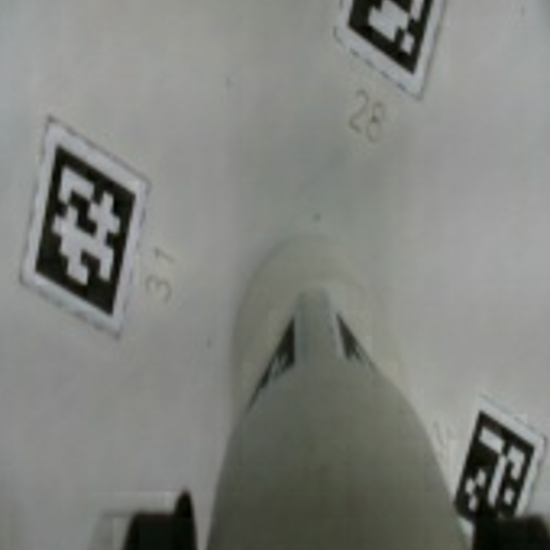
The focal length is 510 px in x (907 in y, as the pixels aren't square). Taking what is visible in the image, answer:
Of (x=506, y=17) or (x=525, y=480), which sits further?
(x=525, y=480)

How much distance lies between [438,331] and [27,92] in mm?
113

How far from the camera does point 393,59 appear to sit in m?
0.132

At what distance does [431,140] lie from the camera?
0.136 m

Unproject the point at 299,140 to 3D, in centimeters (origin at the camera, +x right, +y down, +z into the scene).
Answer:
(0.6, -2.0, 13.3)

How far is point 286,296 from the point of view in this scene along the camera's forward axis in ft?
0.446

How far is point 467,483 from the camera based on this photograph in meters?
0.151

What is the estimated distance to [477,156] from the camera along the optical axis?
13.8 cm

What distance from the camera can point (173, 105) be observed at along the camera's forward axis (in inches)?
5.10

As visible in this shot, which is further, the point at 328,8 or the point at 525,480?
the point at 525,480

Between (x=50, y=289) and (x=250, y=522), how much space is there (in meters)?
0.087

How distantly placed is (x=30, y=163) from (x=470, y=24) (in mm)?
113

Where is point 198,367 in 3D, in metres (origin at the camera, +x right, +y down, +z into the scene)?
(-0.021, 0.014, 0.140)

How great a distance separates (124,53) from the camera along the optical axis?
5.00 inches

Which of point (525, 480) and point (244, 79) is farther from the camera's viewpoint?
point (525, 480)

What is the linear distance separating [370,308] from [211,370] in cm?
4.5

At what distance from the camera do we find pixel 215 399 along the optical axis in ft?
0.464

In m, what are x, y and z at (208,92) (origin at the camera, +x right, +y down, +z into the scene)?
(-0.017, -0.026, 0.130)

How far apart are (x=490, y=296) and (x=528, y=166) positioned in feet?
0.074

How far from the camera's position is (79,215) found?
0.132m

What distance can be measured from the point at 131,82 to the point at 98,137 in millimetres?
11
